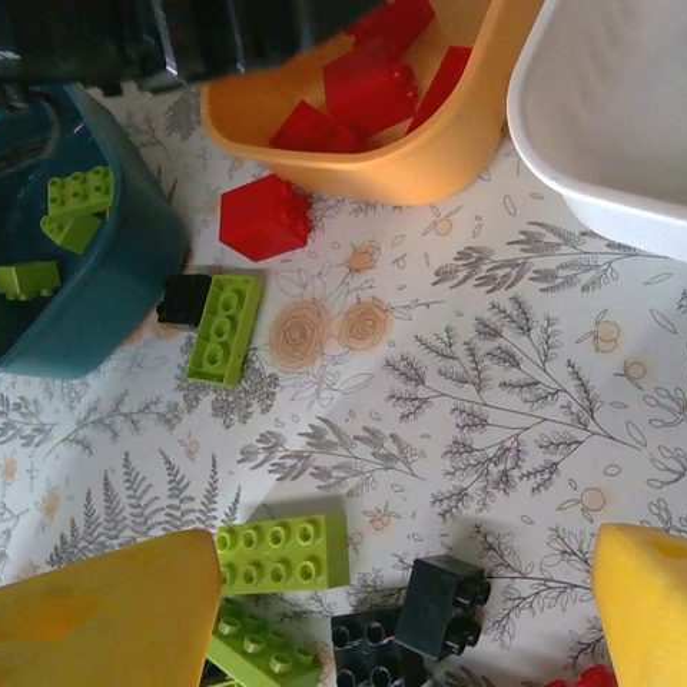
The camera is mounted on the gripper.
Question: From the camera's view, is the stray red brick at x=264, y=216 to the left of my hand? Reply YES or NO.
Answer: YES

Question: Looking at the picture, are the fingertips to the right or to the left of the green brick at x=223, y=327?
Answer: right

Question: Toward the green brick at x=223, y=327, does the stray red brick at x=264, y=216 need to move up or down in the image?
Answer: down

